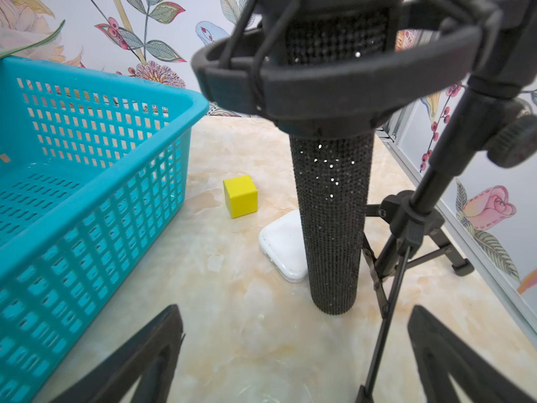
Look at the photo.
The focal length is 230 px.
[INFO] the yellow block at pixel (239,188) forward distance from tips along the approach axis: 0.149 meters
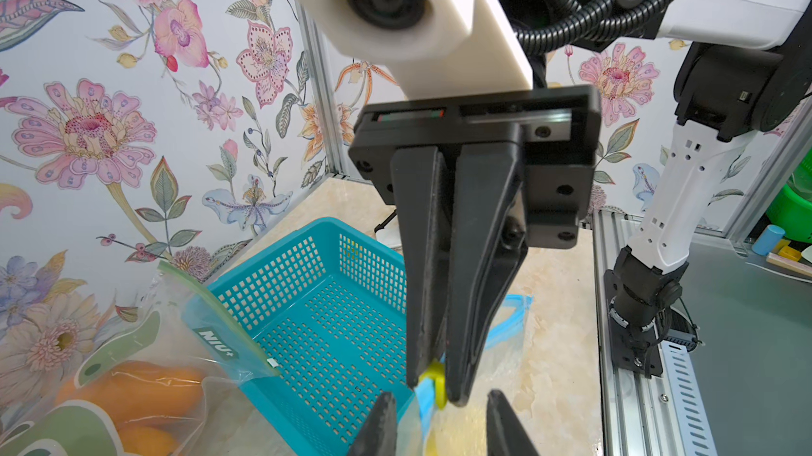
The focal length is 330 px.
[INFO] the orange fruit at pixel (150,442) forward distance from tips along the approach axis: 0.143 meters
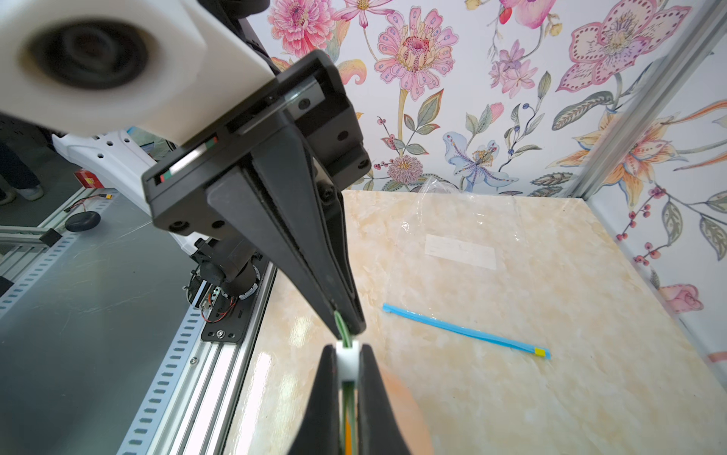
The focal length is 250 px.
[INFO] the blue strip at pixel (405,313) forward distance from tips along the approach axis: 0.264 meters
